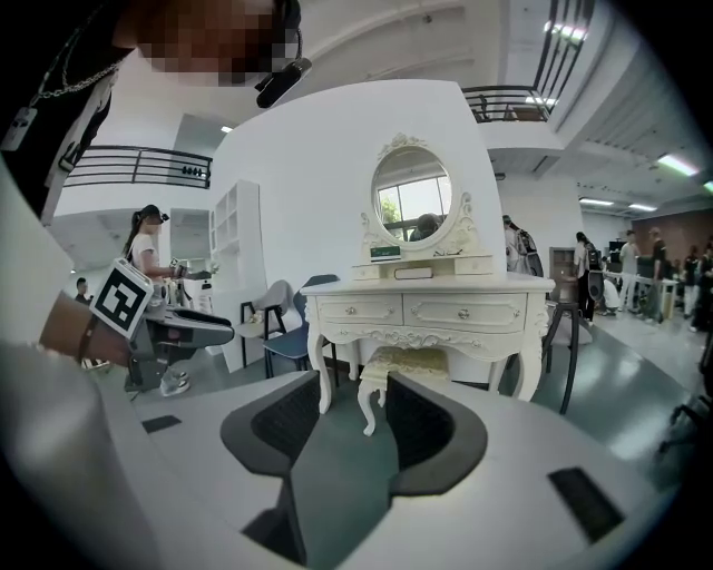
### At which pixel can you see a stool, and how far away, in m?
[402, 365], 0.65 meters

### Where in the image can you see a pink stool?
I can't answer that: there isn't a pink stool in the photo.

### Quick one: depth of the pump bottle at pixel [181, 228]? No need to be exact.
I can't answer that: there isn't a pump bottle in the photo.

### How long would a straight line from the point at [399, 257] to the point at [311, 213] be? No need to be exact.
0.80 meters.

